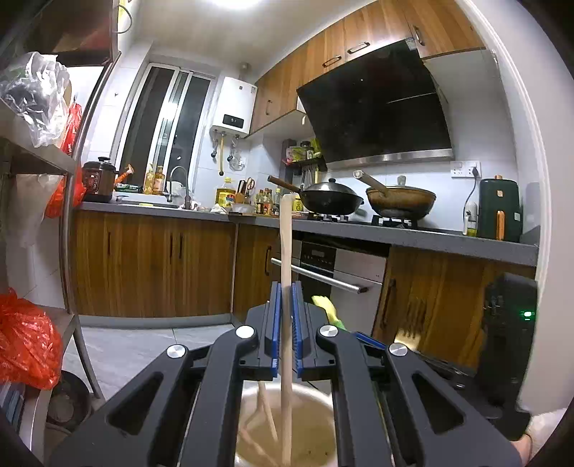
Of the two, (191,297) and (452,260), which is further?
(191,297)

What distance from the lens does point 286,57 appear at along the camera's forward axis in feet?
4.702

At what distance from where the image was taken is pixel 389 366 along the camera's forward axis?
6.0 cm

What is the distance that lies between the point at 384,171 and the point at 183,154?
5.548 feet

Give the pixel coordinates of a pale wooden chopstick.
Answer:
[286,273]

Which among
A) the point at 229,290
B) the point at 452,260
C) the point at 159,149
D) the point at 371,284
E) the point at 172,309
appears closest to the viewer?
the point at 452,260

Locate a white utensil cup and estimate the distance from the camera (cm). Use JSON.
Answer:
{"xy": [316, 399], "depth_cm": 12.2}

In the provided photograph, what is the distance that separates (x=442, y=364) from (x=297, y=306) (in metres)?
0.158

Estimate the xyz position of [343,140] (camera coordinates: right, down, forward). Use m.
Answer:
(0.372, -0.597, 1.262)

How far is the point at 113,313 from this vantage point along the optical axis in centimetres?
100.5

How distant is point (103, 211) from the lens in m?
0.940

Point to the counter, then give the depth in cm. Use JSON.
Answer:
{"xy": [395, 234], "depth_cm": 54.2}

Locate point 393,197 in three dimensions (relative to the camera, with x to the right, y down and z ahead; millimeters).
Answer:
(415, -144, 762)

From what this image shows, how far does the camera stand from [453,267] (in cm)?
41.6

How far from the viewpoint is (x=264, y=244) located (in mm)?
1145

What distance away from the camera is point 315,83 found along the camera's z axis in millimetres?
1134

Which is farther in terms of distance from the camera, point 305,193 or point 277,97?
point 277,97

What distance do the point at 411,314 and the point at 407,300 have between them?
0.137ft

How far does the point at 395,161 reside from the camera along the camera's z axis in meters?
1.083

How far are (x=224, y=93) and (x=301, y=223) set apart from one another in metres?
1.567
